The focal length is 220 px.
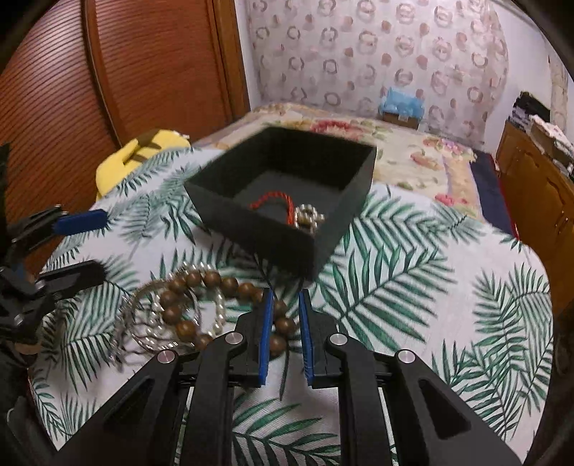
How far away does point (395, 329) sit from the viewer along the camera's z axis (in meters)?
0.133

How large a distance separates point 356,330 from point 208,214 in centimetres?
15.3

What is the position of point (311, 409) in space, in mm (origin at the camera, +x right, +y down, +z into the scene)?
(16, 103, 107)

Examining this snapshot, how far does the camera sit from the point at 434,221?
18.8 centimetres

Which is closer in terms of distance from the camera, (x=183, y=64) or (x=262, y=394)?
(x=262, y=394)

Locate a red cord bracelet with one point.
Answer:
(271, 201)

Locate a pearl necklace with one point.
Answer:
(179,323)

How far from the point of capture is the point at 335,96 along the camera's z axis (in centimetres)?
164.8

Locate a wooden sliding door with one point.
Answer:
[108,79]

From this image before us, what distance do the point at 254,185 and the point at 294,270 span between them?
129mm

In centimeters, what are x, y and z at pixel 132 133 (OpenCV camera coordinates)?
(-65.2, -45.9, 68.8)

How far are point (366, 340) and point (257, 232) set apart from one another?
0.350 ft

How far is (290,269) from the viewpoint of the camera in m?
0.168

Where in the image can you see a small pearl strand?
(309, 217)

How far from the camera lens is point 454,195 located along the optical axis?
62.9 cm

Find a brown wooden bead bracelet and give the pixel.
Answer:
[201, 298]

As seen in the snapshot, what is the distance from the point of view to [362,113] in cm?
166.1

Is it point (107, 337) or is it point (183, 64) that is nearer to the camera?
point (107, 337)

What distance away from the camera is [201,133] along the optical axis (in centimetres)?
105.3

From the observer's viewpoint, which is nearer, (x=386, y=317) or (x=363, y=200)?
(x=386, y=317)

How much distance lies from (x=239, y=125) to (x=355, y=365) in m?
1.232

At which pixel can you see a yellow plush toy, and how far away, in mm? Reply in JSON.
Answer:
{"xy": [144, 154], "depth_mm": 572}

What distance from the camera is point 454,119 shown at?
123.3cm
